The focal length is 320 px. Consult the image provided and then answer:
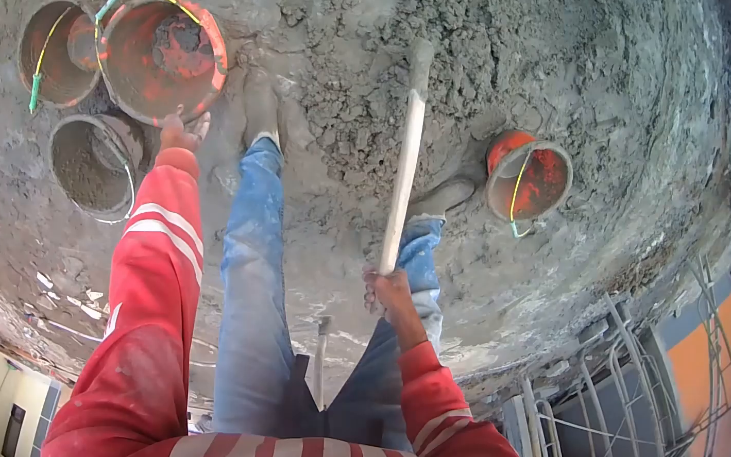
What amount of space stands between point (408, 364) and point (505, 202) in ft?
2.223

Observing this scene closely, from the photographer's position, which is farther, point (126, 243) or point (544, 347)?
point (544, 347)

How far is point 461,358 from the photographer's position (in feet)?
6.849

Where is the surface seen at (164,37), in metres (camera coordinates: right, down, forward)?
(-0.478, -0.477, 0.560)

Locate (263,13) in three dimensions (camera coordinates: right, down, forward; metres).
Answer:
(-0.213, -0.490, 0.570)

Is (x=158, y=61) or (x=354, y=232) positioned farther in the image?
(x=354, y=232)

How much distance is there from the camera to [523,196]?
995 mm

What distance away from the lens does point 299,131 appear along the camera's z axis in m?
0.786

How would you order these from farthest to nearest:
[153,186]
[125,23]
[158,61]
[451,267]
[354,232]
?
1. [451,267]
2. [354,232]
3. [158,61]
4. [125,23]
5. [153,186]

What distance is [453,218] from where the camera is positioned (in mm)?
1084

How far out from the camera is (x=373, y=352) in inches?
23.86

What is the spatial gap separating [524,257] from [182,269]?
1.453m

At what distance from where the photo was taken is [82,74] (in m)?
0.541

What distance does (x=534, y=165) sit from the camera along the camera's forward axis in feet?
3.336

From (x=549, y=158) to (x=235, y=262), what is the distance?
96.3 cm

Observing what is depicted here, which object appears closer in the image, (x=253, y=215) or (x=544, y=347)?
(x=253, y=215)

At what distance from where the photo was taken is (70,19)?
0.418 metres

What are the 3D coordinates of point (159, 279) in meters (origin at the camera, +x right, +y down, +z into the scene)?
(-0.196, 0.053, 0.256)

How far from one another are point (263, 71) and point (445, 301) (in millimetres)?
1328

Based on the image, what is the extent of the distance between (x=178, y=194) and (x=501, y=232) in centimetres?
123.6

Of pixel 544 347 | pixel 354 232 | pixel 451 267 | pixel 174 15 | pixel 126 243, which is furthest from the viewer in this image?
pixel 544 347

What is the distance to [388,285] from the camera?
1.847 feet

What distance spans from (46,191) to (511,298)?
237.1 cm
